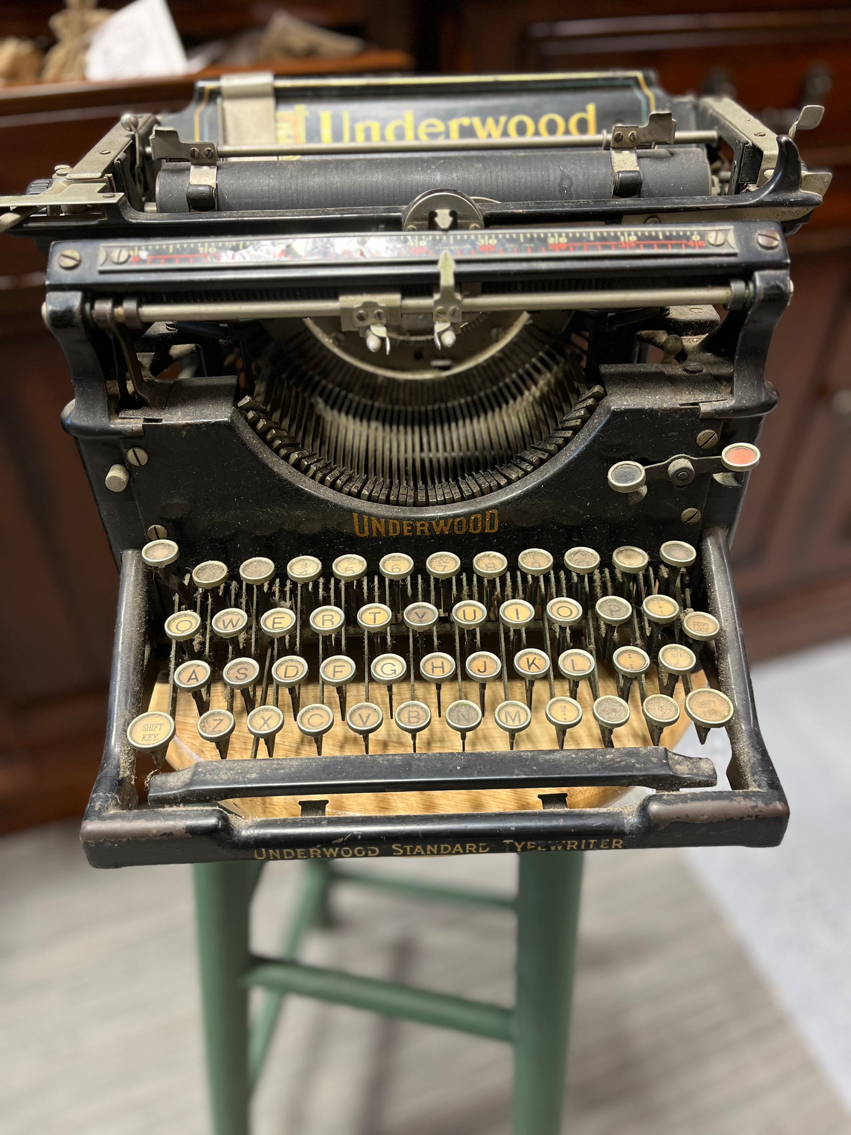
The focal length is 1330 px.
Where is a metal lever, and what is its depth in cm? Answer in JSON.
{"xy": [683, 470], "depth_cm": 48.8}
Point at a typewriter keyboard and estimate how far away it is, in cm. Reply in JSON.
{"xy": [428, 654], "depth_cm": 50.2}
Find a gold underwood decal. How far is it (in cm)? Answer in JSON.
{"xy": [431, 125], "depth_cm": 56.6}
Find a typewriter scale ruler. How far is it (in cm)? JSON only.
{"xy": [416, 248], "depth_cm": 46.1}
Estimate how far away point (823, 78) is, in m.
0.70
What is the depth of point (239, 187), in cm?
50.9
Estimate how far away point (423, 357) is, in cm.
56.0
